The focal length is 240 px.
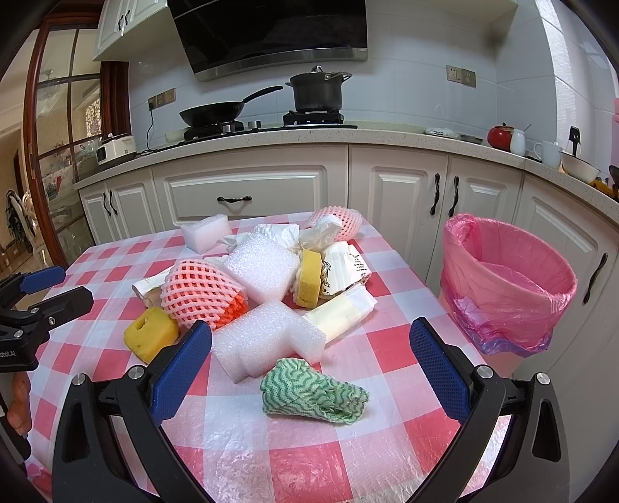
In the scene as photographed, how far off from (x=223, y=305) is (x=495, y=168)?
791 millimetres

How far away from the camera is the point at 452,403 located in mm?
63

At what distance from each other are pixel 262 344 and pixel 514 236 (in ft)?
1.526

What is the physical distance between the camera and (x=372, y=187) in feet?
2.168

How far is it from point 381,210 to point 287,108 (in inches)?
31.73

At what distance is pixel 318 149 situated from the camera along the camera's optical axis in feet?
2.057

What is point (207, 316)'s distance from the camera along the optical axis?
0.226 metres

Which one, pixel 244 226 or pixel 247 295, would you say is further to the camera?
pixel 244 226

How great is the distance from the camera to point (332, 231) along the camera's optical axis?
0.302m

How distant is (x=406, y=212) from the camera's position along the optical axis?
67.9 cm

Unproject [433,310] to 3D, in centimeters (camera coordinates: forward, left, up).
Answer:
(27.6, -15.9, -7.1)

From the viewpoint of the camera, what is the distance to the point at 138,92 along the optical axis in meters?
1.041

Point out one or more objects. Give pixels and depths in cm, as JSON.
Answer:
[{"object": "table", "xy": [391, 337], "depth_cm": 24.6}]

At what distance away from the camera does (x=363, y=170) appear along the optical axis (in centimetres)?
64.0

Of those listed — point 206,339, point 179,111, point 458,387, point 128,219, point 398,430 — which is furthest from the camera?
point 179,111

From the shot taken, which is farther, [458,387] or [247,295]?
[247,295]

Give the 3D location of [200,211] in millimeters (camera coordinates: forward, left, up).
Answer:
(803, 407, 163)

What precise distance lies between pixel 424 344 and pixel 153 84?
6.098ft
